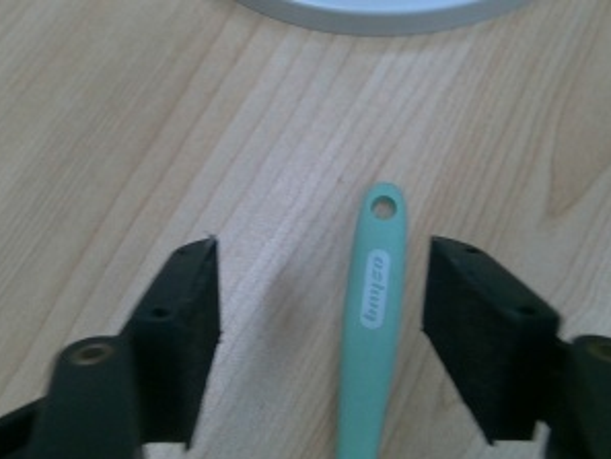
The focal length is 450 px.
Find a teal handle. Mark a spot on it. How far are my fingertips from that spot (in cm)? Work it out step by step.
Where the fingertips would meet: pixel (315, 276), depth ≈ 11.4 cm
Teal handle: pixel (375, 280), depth ≈ 14.1 cm
Forward = object depth − fingertip depth = 14.1 − 11.4 = 2.7 cm
Right of the fingertips ≈ 2.1 cm
Down from the fingertips ≈ 0.3 cm
Distance = √(forward² + right² + down²) = √(2.7² + 2.1² + 0.3²) = 3.4 cm
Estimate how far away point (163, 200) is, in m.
0.161
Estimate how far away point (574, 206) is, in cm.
14.4
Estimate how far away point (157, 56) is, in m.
0.166
